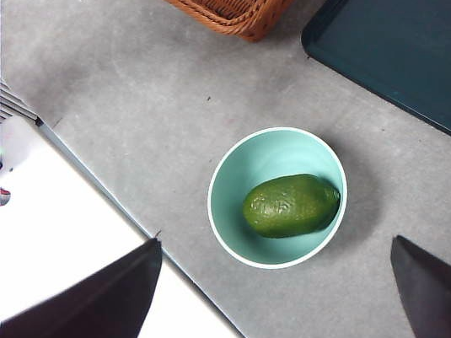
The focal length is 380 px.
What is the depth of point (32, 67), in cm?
54.3
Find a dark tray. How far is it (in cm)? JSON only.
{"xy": [435, 34], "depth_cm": 37.8}
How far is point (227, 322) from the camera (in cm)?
34.7
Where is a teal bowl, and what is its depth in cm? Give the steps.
Pixel: (268, 154)
Edge pixels: (277, 127), (277, 268)
Size in pixels = 268 - 127 = 141 px
Real size ≈ 12.0 cm
Distance from the camera = focal length · real size / size in pixels = 380 · 12.0 / 141 = 32.3 cm
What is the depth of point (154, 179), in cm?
41.8
